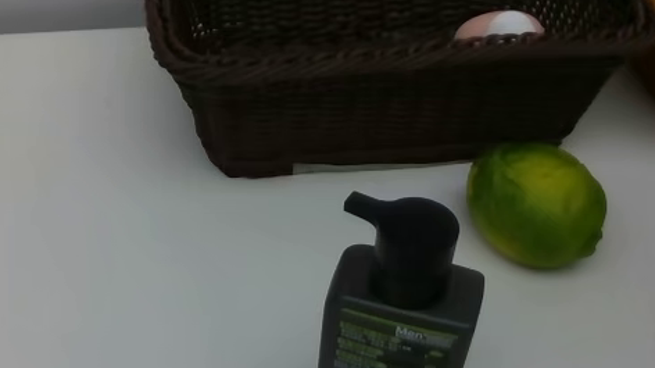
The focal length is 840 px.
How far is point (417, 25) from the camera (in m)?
0.627
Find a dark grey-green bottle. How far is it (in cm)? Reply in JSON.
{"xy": [400, 332], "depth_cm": 35.2}
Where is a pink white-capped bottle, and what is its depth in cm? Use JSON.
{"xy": [500, 25], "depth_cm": 51.0}
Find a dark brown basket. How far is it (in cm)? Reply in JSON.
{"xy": [386, 85], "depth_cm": 47.9}
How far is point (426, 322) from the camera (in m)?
0.344
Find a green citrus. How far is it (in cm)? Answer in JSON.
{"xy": [536, 207], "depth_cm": 46.1}
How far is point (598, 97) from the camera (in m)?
0.596
